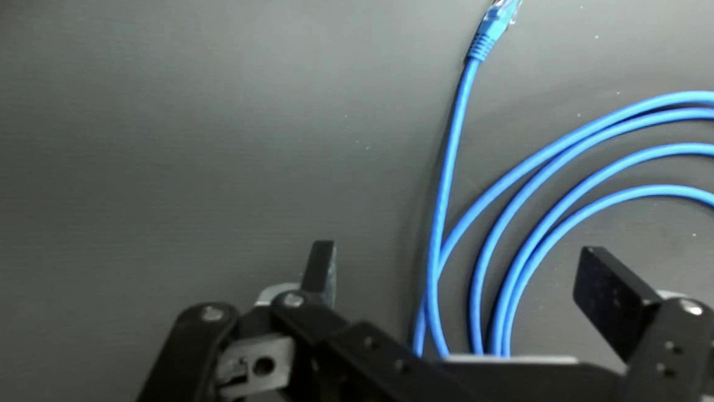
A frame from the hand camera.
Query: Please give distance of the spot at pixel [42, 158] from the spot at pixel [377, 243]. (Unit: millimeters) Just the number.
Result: 178
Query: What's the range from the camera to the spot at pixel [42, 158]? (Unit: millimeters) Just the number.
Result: 239
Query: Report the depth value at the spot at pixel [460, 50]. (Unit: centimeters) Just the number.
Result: 23.7
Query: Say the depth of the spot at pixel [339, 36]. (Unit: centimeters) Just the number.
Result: 23.6
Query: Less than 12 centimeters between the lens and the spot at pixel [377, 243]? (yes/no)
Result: No.
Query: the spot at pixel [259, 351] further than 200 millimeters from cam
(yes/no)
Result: No.
